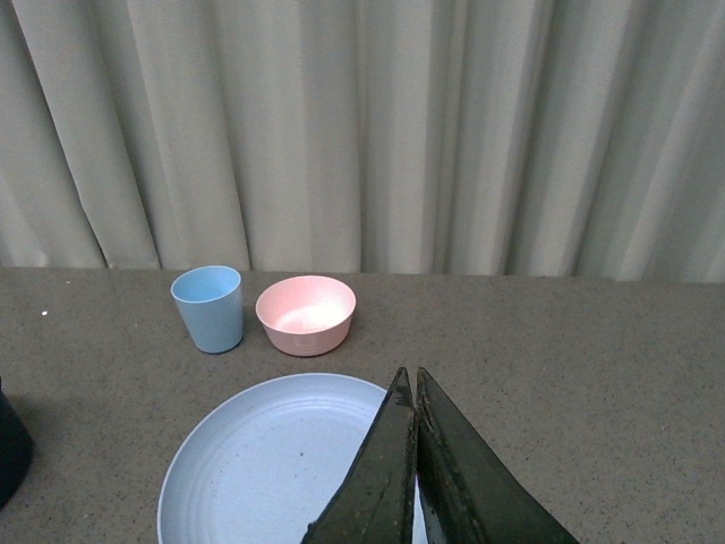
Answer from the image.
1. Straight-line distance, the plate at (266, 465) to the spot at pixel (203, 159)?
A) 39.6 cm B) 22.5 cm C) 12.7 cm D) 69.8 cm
A)
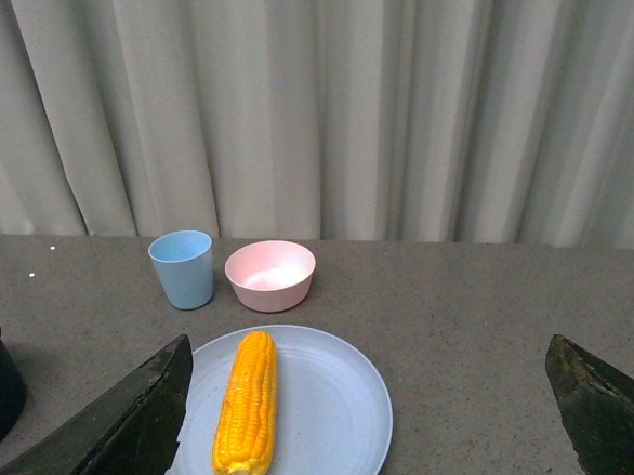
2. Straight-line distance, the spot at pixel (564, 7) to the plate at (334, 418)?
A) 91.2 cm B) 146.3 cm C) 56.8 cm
C)
